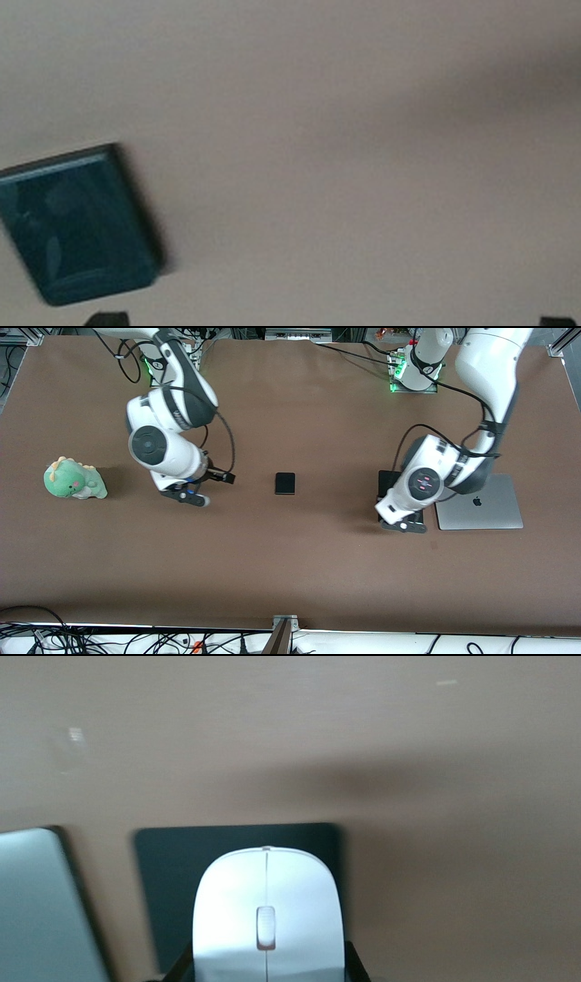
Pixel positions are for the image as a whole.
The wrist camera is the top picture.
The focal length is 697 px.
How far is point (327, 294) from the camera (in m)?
0.41
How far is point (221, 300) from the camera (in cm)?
41.0
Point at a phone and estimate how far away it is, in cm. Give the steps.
Position in the image: (74, 228)
Edges: (47, 158), (111, 294)
Apparent size = √((111 − 47)² + (294 − 158)²) = 150 px
True size ≈ 8.6 cm
Distance = focal length × true size ÷ apparent size = 697 × 8.6 ÷ 150 = 40.0 cm
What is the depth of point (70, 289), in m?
0.39
